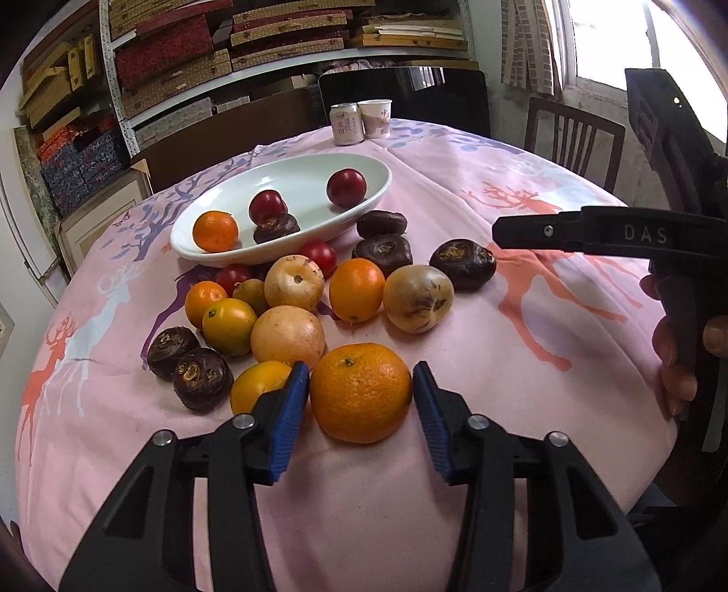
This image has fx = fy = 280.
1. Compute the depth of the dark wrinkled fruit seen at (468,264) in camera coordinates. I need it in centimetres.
17.5 cm or so.
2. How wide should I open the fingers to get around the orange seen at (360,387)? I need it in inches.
1.7 in or so.
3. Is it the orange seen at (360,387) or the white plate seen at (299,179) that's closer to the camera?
The orange is closest.
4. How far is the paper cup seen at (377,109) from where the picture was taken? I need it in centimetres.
It's 47.6 cm away.
